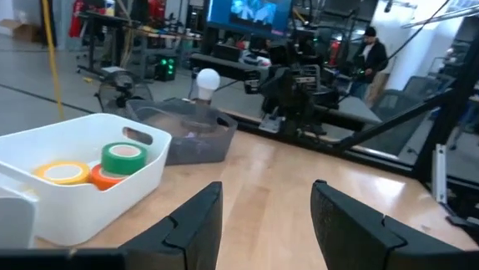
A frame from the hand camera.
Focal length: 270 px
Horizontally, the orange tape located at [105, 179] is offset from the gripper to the left.
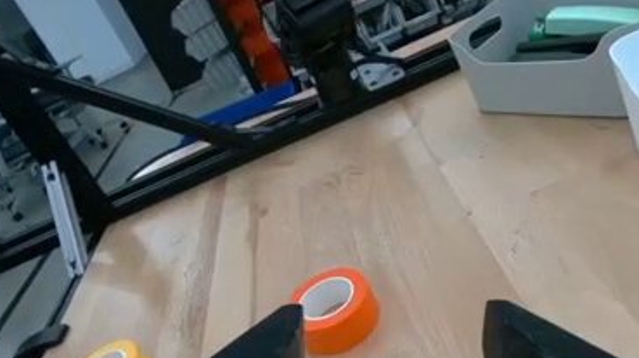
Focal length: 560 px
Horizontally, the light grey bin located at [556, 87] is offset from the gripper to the right.
